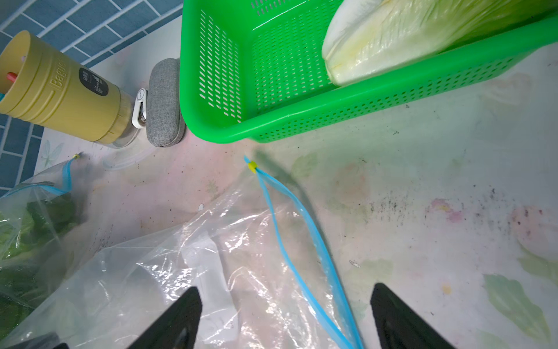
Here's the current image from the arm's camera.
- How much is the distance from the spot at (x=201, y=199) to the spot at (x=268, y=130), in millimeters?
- 177 mm
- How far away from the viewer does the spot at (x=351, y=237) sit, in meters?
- 0.220 m
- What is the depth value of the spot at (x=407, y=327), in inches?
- 2.7 in
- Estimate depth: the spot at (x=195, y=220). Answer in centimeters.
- 30.3 cm
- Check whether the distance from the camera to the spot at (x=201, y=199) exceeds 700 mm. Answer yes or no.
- no
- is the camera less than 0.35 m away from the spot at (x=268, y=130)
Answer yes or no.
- yes
